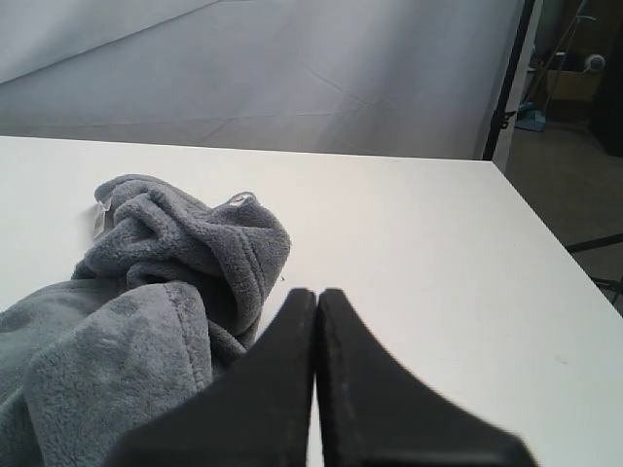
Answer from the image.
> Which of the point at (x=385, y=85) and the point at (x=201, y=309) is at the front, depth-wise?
Closer: the point at (x=201, y=309)
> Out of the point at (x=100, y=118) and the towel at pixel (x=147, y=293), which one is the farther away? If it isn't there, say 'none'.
the point at (x=100, y=118)
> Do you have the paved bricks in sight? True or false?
False
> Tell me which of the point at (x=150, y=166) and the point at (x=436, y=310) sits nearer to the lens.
The point at (x=436, y=310) is closer.
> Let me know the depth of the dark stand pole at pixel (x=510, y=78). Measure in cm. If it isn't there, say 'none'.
Looks like 74.9 cm.
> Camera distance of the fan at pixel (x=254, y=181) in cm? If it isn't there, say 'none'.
none
